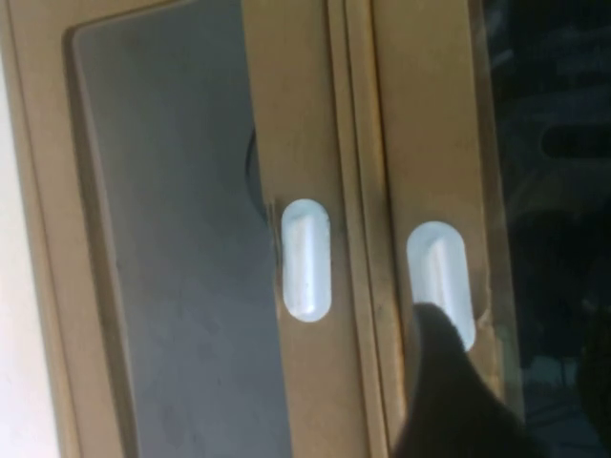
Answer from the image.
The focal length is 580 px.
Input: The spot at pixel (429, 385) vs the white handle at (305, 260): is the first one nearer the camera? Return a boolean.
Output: True
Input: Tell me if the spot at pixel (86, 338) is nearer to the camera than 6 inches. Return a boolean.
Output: False
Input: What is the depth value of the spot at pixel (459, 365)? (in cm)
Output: 8.8 centimetres.
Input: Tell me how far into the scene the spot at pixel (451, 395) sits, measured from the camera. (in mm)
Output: 79 millimetres.
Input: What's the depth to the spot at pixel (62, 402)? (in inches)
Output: 9.0 inches.
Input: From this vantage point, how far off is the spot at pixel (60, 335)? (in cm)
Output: 22.3 centimetres.
